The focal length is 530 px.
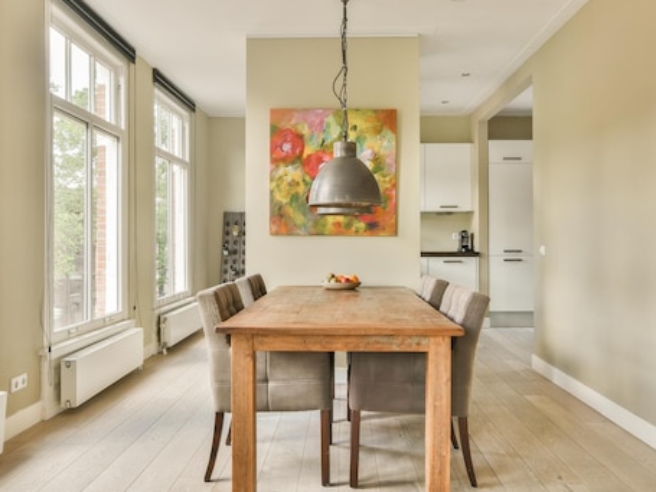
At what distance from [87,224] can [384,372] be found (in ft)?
9.09

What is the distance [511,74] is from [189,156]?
12.9ft

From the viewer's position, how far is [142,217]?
5129 mm

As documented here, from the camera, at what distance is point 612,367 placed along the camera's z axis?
11.1 feet

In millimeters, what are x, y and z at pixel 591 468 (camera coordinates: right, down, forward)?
(1338, 1124, 2663)

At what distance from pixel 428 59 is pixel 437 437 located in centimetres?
378

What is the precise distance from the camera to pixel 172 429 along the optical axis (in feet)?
10.9

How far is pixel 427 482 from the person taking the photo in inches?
88.4

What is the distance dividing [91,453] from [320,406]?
136 cm

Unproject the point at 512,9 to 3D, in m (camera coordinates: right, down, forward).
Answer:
(1.36, -1.74, 3.82)

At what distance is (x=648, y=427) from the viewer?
2964mm

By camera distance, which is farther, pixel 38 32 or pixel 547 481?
pixel 38 32

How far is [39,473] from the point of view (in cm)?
267

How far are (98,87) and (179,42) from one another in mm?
790

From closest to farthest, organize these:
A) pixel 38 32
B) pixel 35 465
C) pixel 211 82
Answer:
pixel 35 465
pixel 38 32
pixel 211 82

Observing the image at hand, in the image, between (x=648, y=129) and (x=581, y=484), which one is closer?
(x=581, y=484)

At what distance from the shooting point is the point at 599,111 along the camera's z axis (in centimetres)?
351

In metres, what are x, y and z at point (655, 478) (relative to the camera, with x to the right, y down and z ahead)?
(1.59, 1.12, 2.54)

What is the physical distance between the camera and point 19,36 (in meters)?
3.18

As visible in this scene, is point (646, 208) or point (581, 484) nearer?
point (581, 484)

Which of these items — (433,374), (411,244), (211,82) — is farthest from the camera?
(211,82)

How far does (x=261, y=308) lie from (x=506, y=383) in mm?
2394

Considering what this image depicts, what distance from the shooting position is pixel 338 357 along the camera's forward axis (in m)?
4.52
